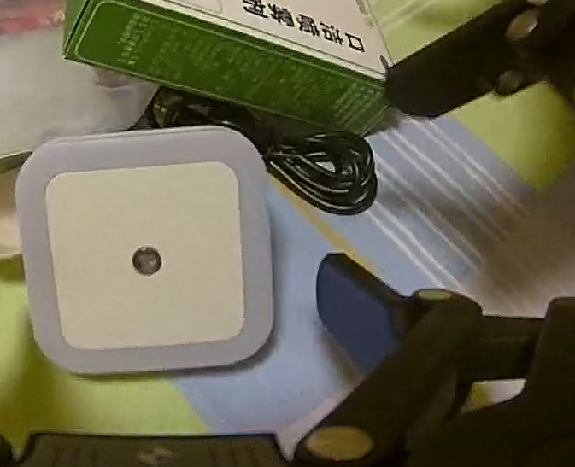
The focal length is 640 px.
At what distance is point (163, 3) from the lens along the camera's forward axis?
17.0 centimetres

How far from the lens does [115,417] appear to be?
0.181 meters

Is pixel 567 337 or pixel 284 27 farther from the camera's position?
pixel 284 27

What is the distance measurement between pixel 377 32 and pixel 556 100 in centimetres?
9.5

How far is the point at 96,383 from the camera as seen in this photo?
0.185 metres

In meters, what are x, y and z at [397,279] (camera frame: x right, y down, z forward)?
(0.037, 0.016, 0.214)

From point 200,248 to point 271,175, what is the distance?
2.89 inches

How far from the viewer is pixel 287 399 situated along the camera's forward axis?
19.0 centimetres

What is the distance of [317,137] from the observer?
231 millimetres

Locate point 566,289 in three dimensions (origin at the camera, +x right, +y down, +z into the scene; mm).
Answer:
(102, 24, 219)

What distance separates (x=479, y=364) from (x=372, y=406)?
1.20 inches

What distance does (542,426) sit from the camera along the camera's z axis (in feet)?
0.227

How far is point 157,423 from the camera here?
0.596ft

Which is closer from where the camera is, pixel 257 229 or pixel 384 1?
pixel 257 229

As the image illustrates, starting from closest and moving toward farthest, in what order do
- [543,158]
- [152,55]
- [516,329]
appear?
[516,329] → [152,55] → [543,158]

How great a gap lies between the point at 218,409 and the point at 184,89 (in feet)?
0.331

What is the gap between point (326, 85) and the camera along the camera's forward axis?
8.26 inches

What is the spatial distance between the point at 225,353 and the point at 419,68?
89 mm

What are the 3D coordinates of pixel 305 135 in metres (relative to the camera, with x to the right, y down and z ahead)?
(0.007, -0.035, 0.230)

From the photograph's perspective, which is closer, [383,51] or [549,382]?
[549,382]

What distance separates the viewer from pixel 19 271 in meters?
0.198

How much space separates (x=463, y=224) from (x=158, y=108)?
0.117 meters

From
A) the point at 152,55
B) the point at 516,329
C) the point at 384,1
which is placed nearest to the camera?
the point at 516,329
